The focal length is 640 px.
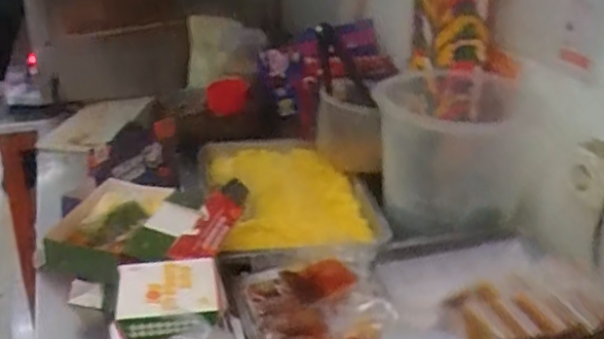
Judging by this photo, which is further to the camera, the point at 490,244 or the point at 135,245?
the point at 490,244

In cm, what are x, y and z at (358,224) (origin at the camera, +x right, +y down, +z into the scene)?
(9.8, 9.6, 111.2)

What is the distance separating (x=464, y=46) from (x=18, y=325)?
1.845m

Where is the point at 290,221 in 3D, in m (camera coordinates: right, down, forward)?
(-0.019, 0.087, 1.061)

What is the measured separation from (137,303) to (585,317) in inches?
21.22

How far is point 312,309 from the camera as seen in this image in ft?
2.724

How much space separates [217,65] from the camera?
5.510ft

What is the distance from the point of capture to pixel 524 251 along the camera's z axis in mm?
1033

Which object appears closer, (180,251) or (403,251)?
(180,251)

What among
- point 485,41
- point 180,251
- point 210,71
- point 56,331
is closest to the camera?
point 180,251

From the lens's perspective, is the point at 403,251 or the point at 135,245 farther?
the point at 403,251

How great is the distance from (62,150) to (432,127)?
2.936 feet

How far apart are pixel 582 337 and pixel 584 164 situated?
0.258 meters

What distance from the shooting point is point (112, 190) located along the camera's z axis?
0.990m

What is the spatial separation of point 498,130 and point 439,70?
0.171m

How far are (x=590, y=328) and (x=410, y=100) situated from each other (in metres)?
0.526

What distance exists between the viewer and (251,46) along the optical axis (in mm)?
1689

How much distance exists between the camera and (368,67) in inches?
61.04

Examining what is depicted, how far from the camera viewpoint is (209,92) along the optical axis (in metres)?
1.568

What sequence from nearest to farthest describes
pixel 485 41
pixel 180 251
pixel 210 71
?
pixel 180 251
pixel 485 41
pixel 210 71

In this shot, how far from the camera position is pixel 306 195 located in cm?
110.1

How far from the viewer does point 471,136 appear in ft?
3.535

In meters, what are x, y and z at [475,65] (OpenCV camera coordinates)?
(0.311, -0.186, 1.138)
